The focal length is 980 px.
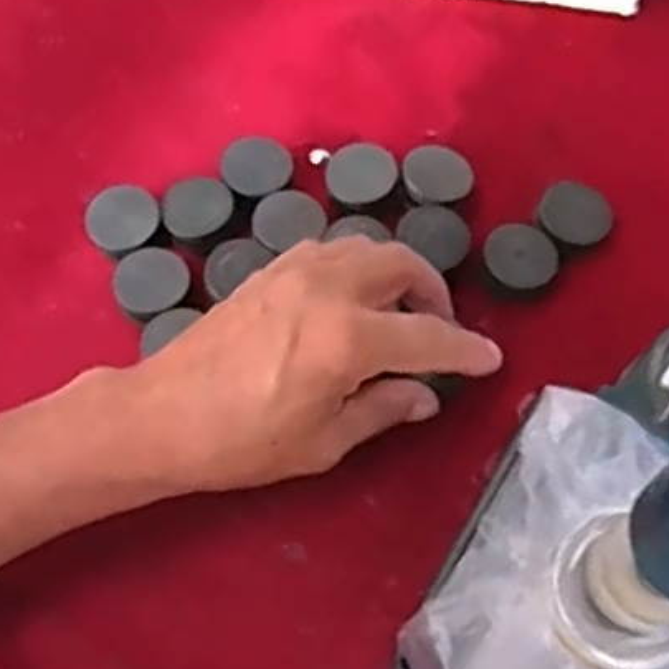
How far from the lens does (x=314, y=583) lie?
39.1 cm

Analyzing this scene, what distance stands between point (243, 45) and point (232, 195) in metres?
0.101

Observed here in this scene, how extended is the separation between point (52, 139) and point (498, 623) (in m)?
0.312

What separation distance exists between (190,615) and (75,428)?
91 millimetres

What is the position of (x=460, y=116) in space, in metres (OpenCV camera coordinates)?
(0.063, -0.109, 0.499)

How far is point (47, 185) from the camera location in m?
0.472

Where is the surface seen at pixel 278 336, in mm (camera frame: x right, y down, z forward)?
(-21, 1, 356)

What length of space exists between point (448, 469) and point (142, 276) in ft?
0.520

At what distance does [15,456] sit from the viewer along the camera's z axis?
344 mm

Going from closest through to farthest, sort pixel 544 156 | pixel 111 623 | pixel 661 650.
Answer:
pixel 661 650 < pixel 111 623 < pixel 544 156

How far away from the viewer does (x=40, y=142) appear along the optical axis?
0.483 metres

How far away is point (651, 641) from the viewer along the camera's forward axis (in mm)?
336

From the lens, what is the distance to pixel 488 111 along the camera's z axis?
1.640 feet

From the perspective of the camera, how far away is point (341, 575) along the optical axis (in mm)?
393

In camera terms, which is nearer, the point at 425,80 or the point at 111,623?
the point at 111,623

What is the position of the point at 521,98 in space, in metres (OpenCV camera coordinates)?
(0.095, -0.119, 0.503)

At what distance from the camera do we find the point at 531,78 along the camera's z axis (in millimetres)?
509

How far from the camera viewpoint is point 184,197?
1.486ft

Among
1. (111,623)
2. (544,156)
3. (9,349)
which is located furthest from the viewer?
(544,156)

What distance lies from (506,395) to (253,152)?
0.534 feet

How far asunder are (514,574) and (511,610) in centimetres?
1.4

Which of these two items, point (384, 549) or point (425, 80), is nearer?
point (384, 549)

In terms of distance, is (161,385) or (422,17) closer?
(161,385)
